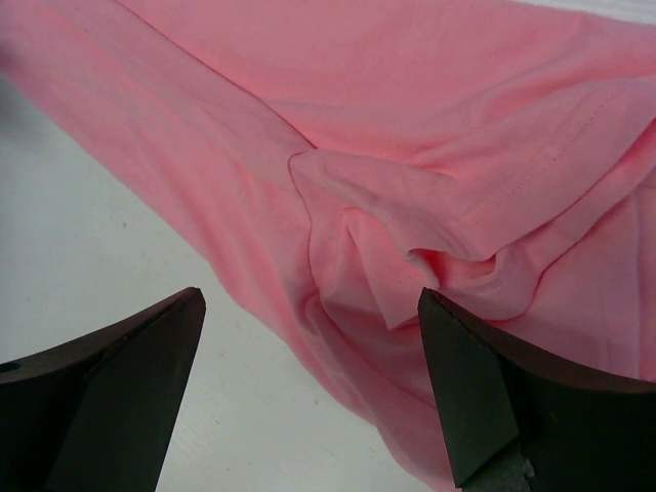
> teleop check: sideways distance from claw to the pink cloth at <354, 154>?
0.019 meters to the right.
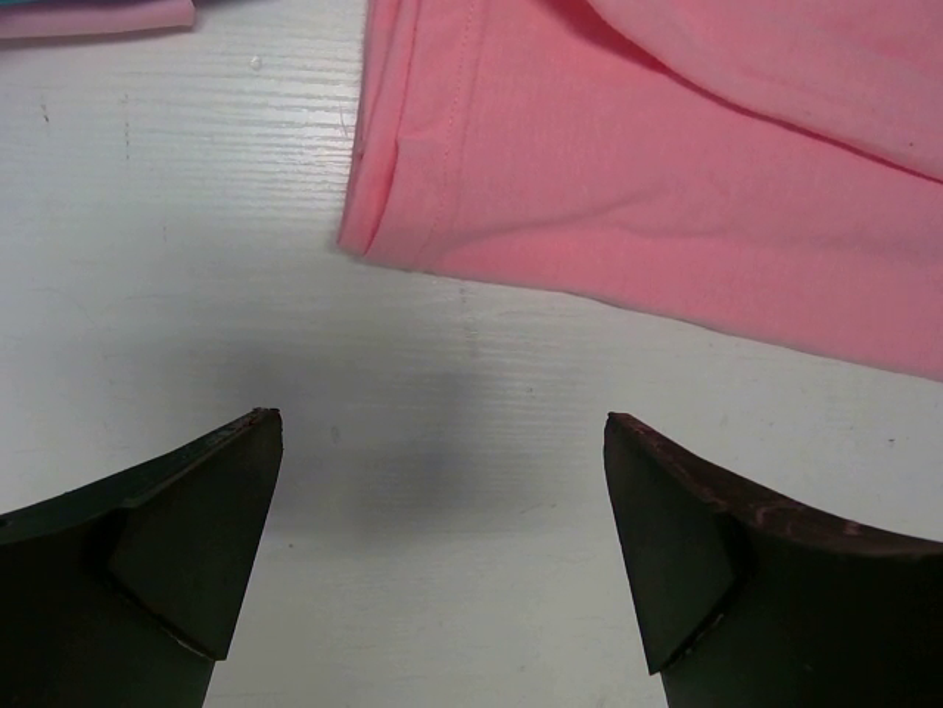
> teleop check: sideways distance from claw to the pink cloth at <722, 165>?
0.107 meters to the right.
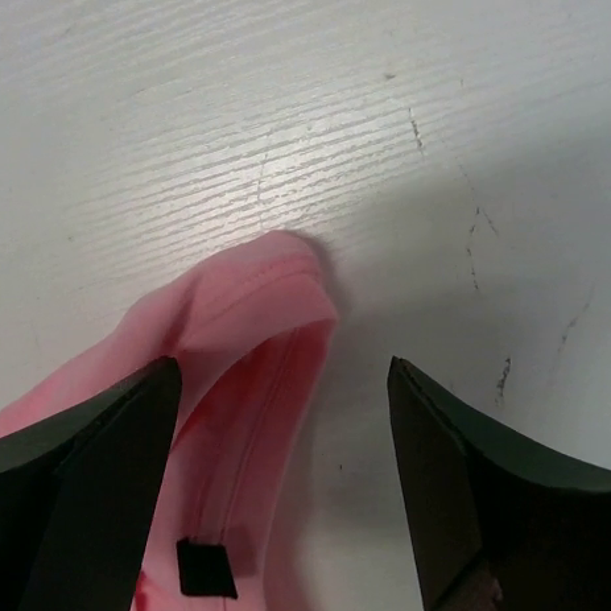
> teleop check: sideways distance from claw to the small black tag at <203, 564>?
0.023 meters to the left.
